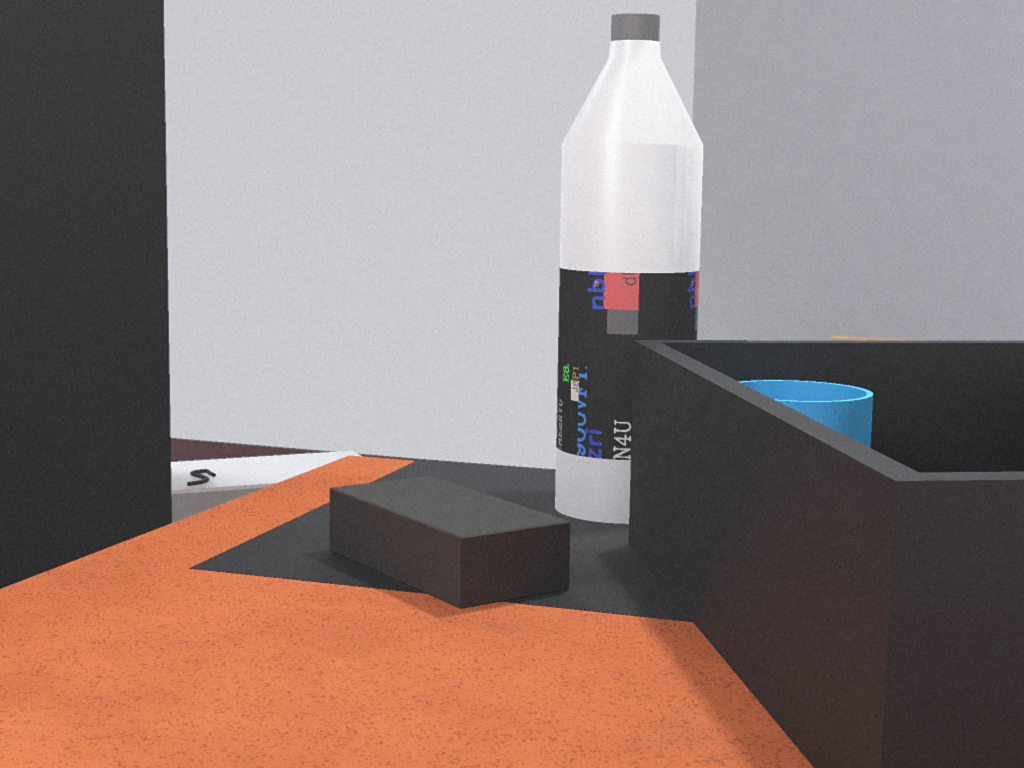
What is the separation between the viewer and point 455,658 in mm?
674

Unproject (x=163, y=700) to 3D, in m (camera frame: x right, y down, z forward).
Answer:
(-0.141, 0.128, 0.615)

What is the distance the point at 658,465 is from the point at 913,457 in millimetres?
176

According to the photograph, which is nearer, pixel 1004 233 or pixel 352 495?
pixel 352 495

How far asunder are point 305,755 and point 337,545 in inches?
11.63

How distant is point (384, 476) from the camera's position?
1.071 meters

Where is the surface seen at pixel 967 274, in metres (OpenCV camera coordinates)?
(1.350, -0.325, 4.495)

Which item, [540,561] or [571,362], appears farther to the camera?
[571,362]

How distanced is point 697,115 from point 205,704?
5431 mm

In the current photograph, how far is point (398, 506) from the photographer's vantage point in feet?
2.652

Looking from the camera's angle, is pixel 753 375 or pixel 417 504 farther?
pixel 753 375

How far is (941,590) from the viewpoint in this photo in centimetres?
48.3

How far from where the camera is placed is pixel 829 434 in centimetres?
56.0

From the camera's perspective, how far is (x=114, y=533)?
1151 millimetres

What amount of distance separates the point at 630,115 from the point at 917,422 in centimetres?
24.9

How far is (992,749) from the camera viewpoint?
1.616 ft

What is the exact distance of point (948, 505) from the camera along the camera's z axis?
479 millimetres
